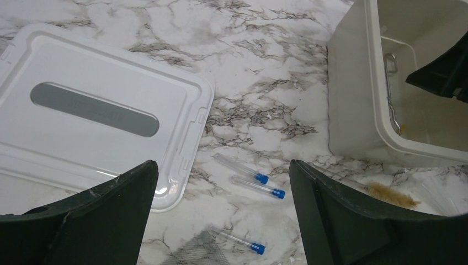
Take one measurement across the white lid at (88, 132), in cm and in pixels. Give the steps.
Physical size ≈ 21.2 cm
Edges: (71, 189), (115, 48)
Size in pixels = sqrt((115 - 71)^2 + (189 - 48)^2) = 148 px
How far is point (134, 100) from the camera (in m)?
0.35
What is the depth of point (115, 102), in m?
0.34
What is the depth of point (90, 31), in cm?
37.5
